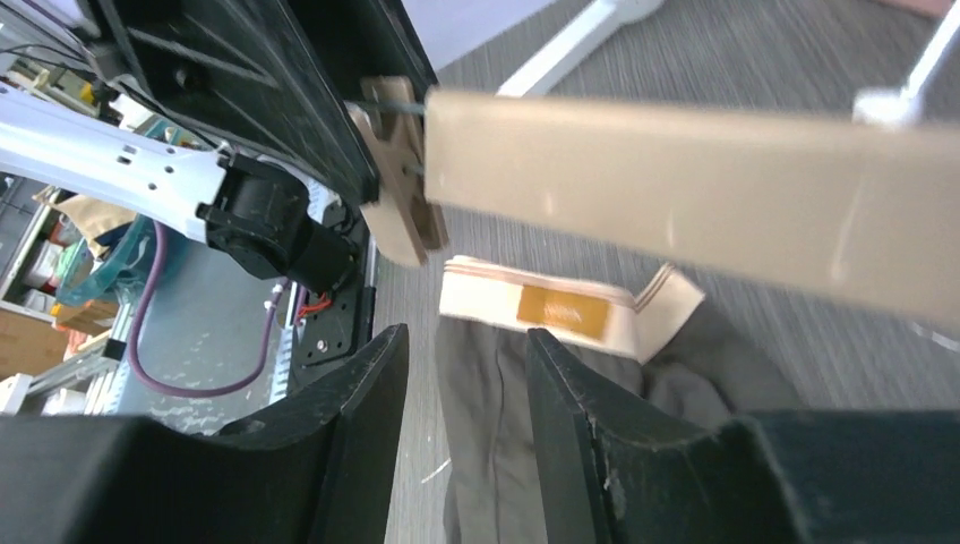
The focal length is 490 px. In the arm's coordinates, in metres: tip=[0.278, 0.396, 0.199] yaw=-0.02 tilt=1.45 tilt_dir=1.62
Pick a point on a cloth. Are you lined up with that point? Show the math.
Cloth: at (668, 351)
Spot straight below the gripper: (629, 454)
Error right in the picture ≈ 0.035 m
Error up in the picture ≈ 0.056 m
Picture right, in the arm's axes = (cos(yaw), sin(yaw)) = (cos(-0.02), sin(-0.02)) = (1.000, -0.020)
Picture up, in the arm's axes = (-sin(yaw), cos(yaw)) = (0.020, 1.000)
Move = error right * picture right + error up * picture up = 0.035 * (1.000, -0.020) + 0.056 * (0.020, 1.000) = (0.036, 0.055) m
New position = tip + move = (0.278, 0.396) + (0.036, 0.055) = (0.314, 0.451) m
Length of the move = sqrt(0.036^2 + 0.055^2) = 0.066 m
Lined up (within 0.02 m)? 0.066 >= 0.02, so no
